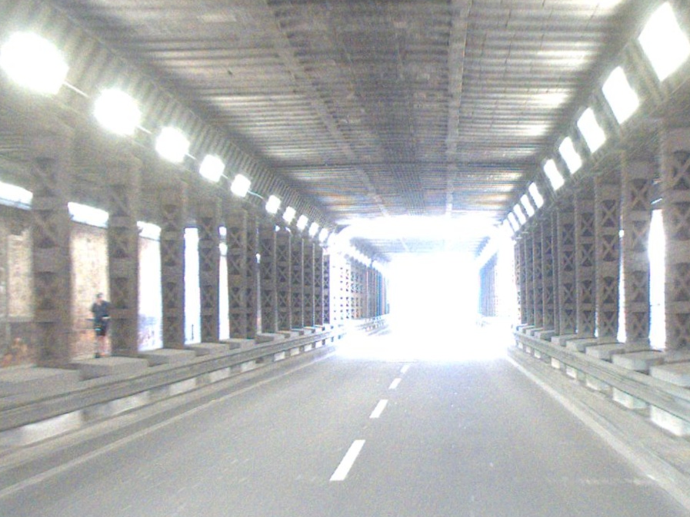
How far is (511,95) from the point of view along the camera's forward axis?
65.6ft

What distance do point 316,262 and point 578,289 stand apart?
20.7m

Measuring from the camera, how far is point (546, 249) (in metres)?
33.9

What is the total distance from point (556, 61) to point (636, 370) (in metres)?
4.38

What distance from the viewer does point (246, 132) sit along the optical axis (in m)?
24.2

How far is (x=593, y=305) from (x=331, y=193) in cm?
1361

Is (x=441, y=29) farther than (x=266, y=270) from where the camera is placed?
No

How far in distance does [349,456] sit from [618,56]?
7281 mm

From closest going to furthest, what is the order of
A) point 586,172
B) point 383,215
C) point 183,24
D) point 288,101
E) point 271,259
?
point 183,24, point 288,101, point 586,172, point 271,259, point 383,215

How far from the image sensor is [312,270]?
147 feet

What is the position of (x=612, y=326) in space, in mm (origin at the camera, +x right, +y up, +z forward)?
(4783, -1154, 21882)

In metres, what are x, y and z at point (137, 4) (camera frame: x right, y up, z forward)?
(-2.27, 2.67, 14.10)

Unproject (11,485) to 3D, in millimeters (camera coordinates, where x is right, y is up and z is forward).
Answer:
(-2938, -1931, 11337)

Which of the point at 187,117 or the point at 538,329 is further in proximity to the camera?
the point at 538,329

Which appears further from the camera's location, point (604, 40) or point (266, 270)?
point (266, 270)

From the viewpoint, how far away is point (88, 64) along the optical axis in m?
16.4

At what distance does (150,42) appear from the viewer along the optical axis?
1624 cm

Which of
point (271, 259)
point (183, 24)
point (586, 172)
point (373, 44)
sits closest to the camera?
point (183, 24)

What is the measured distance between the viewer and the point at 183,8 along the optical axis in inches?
572

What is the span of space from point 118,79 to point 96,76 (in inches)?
47.6

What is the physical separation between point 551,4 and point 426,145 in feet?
42.2

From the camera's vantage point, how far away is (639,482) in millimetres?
10703

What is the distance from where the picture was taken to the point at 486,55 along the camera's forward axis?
16957 mm
